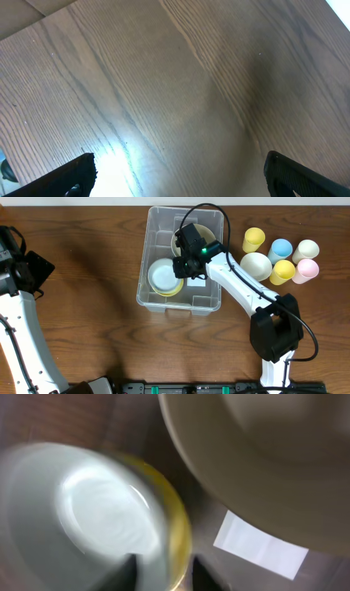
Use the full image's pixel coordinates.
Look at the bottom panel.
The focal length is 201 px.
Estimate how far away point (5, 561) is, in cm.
26.3
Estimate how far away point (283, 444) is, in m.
0.159
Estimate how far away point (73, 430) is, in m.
0.214
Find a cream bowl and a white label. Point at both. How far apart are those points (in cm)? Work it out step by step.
Cream bowl: pixel (263, 447), depth ≈ 16.3 cm
White label: pixel (259, 543), depth ≈ 17.7 cm
Difference in the image plane ≈ 8.1 cm
Depth difference = 17.7 - 16.3 = 1.4 cm
Total distance = sqrt(difference in the image plane^2 + depth difference^2) = sqrt(8.1^2 + 1.4^2) = 8.2 cm
